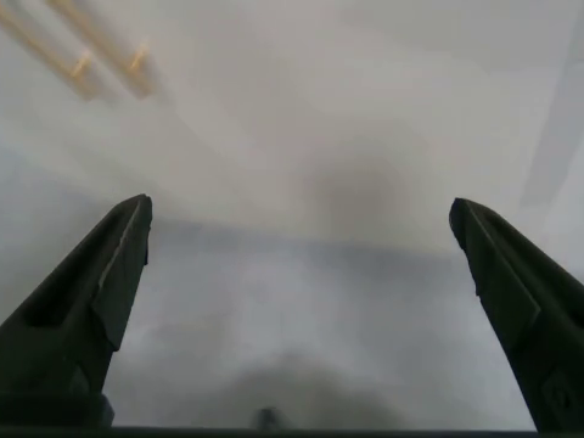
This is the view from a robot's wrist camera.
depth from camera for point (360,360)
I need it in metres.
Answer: approximately 0.762 metres
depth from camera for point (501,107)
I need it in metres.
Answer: approximately 0.352 metres
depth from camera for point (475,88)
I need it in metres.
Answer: approximately 0.339 metres
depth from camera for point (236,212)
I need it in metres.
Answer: approximately 0.751 metres
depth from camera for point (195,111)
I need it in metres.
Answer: approximately 0.461 metres
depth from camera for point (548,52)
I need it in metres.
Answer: approximately 0.293 metres
